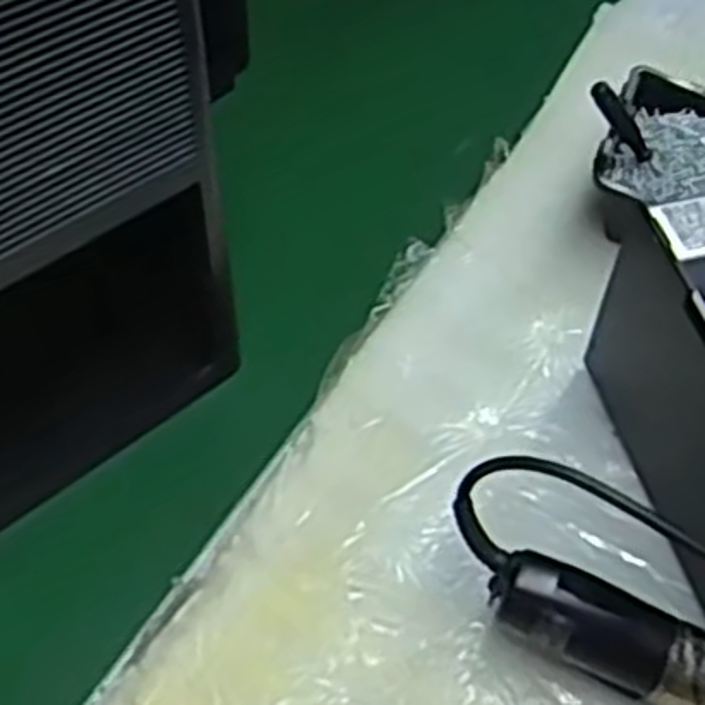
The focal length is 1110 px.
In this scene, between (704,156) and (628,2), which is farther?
(628,2)

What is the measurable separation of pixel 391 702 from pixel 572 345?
230 mm

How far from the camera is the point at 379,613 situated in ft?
1.832

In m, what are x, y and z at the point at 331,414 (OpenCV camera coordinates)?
(-0.011, 0.033, 0.623)

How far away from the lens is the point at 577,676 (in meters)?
0.537

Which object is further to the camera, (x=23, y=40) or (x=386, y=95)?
(x=386, y=95)

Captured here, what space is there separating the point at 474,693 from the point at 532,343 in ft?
0.699

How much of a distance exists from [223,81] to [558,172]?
0.814 ft

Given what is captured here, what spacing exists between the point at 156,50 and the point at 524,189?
342mm

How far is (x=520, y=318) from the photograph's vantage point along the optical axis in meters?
0.676

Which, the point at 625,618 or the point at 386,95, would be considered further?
the point at 386,95

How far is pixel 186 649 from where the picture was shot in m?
0.544

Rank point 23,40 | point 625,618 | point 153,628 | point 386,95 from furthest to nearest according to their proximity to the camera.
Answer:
point 386,95
point 153,628
point 625,618
point 23,40

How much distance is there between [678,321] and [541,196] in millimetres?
238

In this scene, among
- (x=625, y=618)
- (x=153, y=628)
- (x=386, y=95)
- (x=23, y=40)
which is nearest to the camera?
(x=23, y=40)

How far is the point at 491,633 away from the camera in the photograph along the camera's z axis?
1.805ft

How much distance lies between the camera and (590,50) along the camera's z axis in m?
0.849

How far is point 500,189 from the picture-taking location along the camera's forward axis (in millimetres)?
743

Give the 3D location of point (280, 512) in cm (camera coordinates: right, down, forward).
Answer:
(-3.6, 8.1, 58.8)

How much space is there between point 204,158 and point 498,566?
0.776 feet

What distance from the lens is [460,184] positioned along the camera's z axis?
29.55 inches

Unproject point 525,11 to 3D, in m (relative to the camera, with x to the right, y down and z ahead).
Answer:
(0.147, -0.290, 0.916)

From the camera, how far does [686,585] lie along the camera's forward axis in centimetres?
56.2
